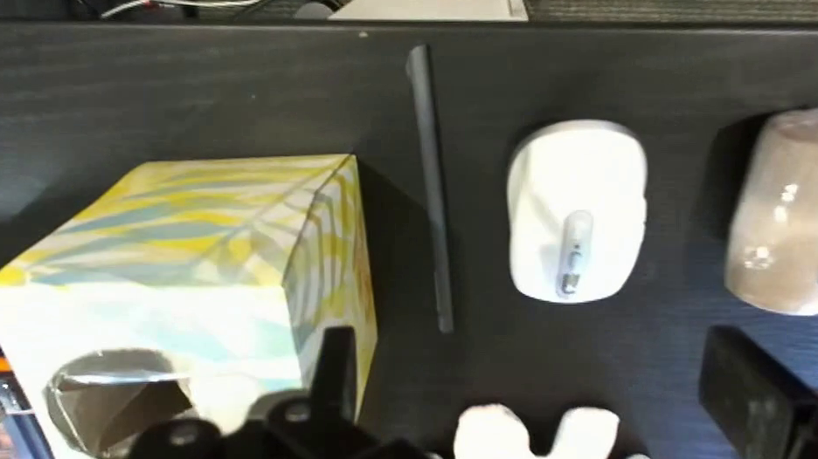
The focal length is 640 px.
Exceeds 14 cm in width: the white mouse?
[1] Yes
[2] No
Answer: [2] No
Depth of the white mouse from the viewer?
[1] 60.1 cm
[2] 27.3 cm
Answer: [2] 27.3 cm
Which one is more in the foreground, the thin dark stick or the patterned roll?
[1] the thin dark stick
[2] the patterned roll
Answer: [2] the patterned roll
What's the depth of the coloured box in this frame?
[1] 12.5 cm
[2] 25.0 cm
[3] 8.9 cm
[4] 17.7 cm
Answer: [2] 25.0 cm
